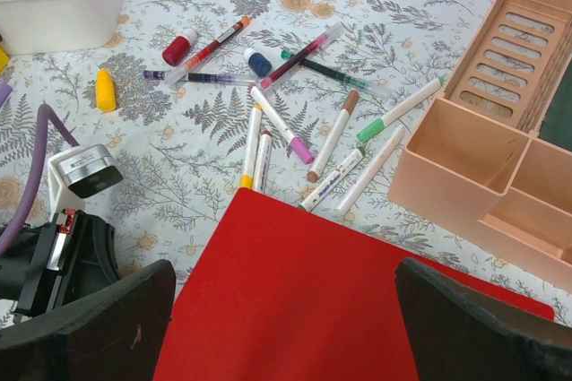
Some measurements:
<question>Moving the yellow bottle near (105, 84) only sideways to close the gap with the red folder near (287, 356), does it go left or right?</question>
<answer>right</answer>
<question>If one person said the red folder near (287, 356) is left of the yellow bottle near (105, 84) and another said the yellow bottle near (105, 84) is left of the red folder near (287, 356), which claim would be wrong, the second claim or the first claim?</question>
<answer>the first claim</answer>
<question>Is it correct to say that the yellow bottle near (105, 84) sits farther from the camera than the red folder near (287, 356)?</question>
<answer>yes</answer>
